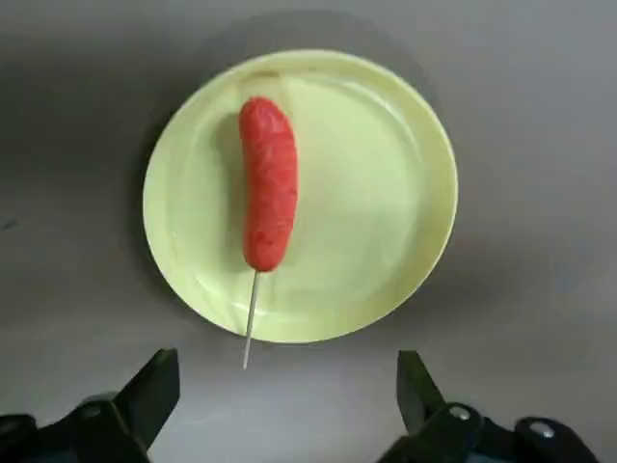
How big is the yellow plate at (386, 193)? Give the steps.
Real span ~ 17.9 cm
Edges: (161, 271), (439, 122)
Apparent span = sqrt((439 - 161)**2 + (271 - 122)**2) = 315 px
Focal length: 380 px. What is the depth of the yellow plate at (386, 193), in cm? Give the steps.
Distance from the camera = focal length * real span / apparent span = 380 * 17.9 / 315 = 21.6 cm
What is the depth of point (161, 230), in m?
0.213
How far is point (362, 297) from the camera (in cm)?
26.2
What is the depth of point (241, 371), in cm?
28.9
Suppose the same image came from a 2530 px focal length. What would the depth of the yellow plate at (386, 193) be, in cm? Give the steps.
Distance from the camera = focal length * real span / apparent span = 2530 * 17.9 / 315 = 143.8 cm
